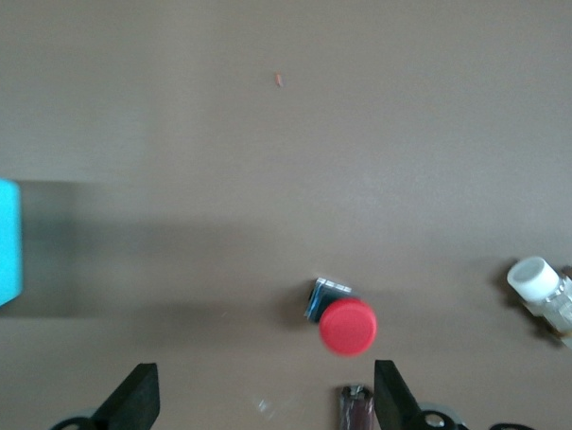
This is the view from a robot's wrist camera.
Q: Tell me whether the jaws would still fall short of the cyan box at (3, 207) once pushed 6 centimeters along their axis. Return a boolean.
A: true
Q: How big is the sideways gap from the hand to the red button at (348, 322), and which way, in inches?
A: right: 1.9
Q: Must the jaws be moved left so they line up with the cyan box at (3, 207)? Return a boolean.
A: true
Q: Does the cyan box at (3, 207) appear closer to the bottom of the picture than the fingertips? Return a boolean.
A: false
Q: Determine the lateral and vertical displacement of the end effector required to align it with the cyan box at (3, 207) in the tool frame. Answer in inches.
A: left: 7.9, then up: 2.8
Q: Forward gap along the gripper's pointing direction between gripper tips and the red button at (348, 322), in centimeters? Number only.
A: 7.3
